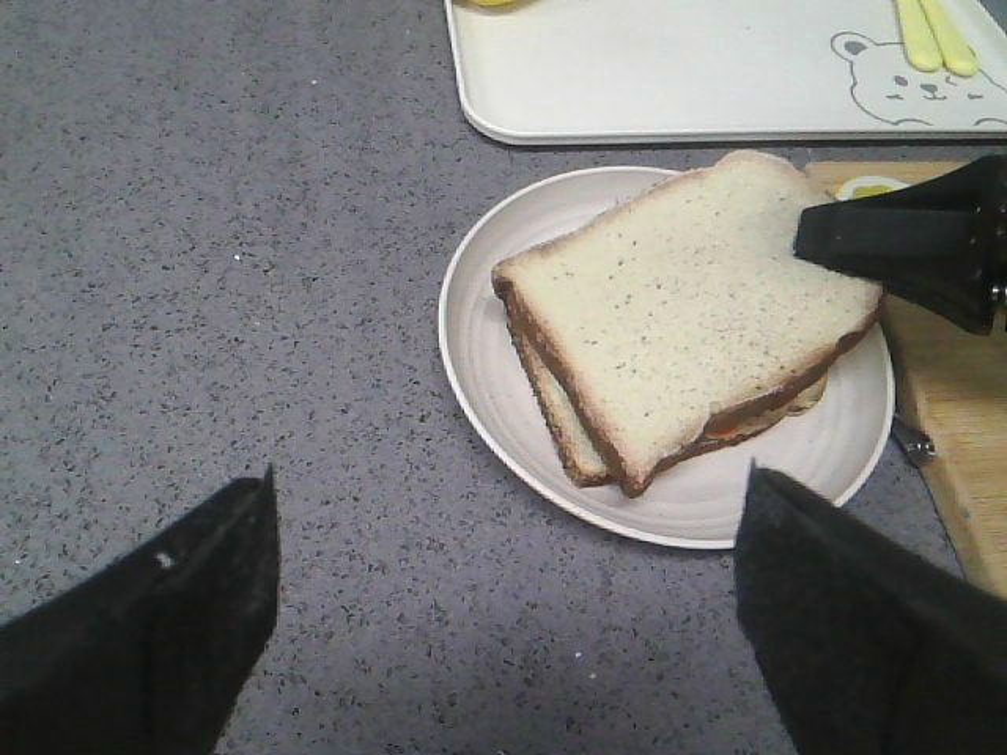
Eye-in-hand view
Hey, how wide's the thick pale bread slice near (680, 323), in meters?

0.115 m

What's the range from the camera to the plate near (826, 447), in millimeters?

333 mm

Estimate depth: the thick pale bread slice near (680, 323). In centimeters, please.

31.3 cm

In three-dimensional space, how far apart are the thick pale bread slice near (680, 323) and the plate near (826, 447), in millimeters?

88 mm

